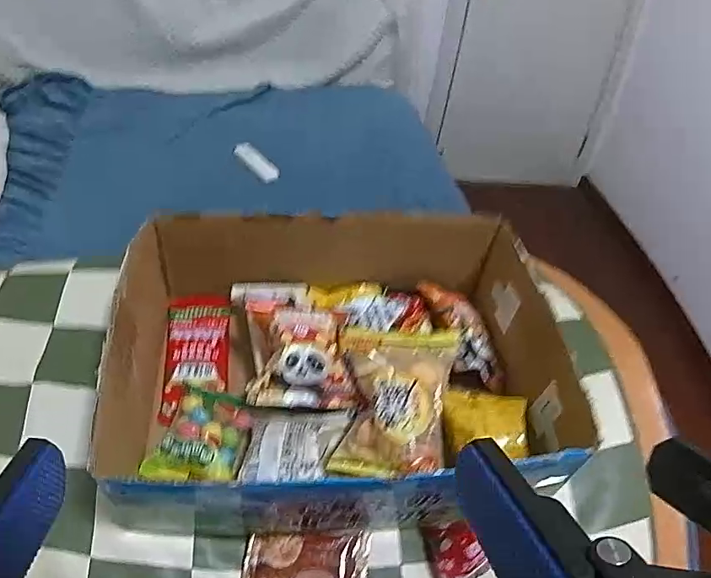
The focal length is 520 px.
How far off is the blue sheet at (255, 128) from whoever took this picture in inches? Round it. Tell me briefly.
Roughly 53 inches from the viewpoint.
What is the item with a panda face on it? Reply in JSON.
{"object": "snack packet"}
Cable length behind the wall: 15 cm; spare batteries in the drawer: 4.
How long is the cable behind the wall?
The cable behind the wall is 15 cm long.
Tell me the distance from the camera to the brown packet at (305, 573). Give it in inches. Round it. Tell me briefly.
Close to 13 inches.
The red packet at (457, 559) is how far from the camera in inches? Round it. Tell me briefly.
Around 13 inches.
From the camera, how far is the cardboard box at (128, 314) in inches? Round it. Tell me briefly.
Estimated at 14 inches.
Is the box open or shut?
Open at the top
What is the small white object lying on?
The small white object is lying on the blue cloth.
